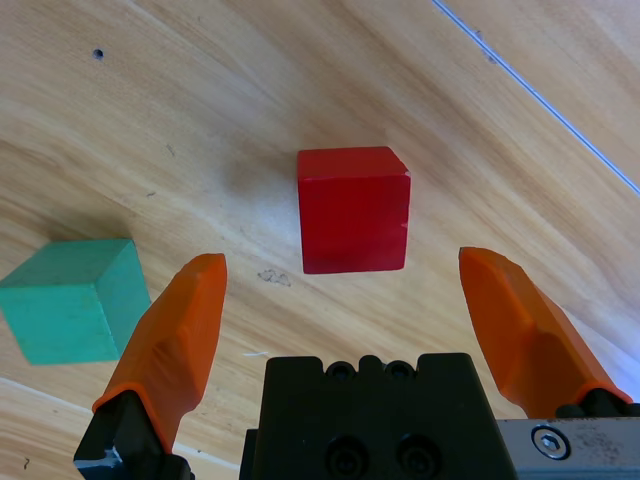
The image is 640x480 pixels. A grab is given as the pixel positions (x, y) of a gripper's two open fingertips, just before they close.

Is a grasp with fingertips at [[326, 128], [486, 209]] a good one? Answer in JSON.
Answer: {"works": false, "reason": "slips"}

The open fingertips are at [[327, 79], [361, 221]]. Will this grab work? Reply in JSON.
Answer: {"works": false, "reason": "finger_hits_object"}

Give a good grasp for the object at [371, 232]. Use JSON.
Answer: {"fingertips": [[274, 200], [415, 195]]}

